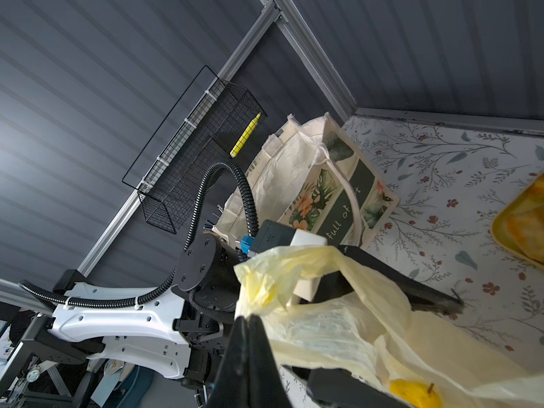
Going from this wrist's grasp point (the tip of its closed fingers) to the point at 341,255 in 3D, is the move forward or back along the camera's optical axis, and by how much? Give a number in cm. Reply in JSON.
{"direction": "forward", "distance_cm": 5.3}

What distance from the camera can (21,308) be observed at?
61.5 centimetres

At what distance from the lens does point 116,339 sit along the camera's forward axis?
1.190ft

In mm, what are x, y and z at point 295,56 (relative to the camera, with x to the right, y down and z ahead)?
(66, -406, 671)

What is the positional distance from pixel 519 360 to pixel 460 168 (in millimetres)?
287

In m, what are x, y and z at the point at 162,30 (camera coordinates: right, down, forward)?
(-0.263, -0.389, 0.513)

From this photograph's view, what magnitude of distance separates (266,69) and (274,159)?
30.0cm

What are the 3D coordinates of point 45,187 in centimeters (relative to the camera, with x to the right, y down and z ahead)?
(-57.6, -3.9, 52.5)

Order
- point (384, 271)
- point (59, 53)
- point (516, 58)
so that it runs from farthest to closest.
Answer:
point (59, 53)
point (516, 58)
point (384, 271)

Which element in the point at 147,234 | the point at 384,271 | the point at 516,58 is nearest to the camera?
the point at 384,271

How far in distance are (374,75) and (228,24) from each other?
0.394m

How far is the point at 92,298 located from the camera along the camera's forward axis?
32.1 centimetres

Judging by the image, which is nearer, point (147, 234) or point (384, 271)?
point (384, 271)

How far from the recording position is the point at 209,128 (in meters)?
0.628

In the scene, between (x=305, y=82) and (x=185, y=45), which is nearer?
(x=185, y=45)

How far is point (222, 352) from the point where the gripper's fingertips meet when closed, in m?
0.300

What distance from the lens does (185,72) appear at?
0.563m

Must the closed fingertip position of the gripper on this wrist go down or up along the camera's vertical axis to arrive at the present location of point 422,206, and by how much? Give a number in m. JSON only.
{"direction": "up", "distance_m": 0.045}

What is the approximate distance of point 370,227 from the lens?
1.658ft

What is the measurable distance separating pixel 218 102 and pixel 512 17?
0.550 m

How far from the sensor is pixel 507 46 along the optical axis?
0.378 metres

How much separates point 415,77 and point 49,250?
1.010 metres

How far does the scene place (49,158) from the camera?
50.7 cm

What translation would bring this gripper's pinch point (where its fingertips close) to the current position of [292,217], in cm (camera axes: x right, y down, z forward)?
(4.3, -2.8, 28.9)

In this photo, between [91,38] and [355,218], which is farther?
[91,38]

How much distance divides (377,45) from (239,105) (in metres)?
0.350

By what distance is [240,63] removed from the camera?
597 mm
